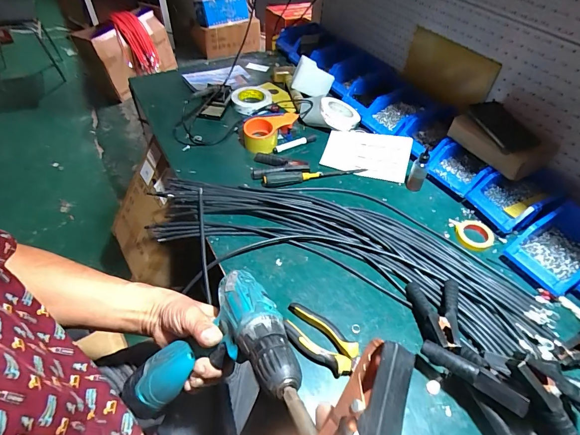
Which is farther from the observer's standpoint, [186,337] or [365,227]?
[365,227]

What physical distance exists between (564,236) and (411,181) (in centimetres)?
32.3

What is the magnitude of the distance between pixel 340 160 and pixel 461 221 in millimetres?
316

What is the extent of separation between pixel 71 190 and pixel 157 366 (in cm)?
171.5

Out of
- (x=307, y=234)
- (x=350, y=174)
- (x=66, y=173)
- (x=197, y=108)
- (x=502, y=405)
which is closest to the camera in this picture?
(x=502, y=405)

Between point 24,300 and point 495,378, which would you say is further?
point 495,378

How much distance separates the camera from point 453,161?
32.25 inches

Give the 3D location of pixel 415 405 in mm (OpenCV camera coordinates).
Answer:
(182, 273, 489)

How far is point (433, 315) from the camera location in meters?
0.539

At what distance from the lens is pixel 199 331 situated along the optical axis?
0.362 metres

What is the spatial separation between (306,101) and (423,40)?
14.20 inches

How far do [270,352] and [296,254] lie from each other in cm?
36.4

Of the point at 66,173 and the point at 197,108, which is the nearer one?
the point at 197,108

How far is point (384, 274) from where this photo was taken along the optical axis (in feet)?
2.113

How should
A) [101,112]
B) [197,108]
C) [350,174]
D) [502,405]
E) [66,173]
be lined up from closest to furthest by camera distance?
[502,405] < [350,174] < [197,108] < [66,173] < [101,112]

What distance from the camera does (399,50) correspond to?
3.400ft

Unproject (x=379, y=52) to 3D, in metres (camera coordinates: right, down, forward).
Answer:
(0.286, -0.523, 1.072)

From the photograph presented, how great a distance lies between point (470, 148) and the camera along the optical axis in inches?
30.27

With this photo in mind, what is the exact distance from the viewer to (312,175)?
809 mm

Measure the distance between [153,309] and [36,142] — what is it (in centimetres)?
194.7

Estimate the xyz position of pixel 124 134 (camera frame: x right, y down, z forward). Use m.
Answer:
(-0.977, -0.489, 1.990)

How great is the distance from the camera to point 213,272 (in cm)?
64.7

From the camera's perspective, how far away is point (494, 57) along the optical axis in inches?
29.70
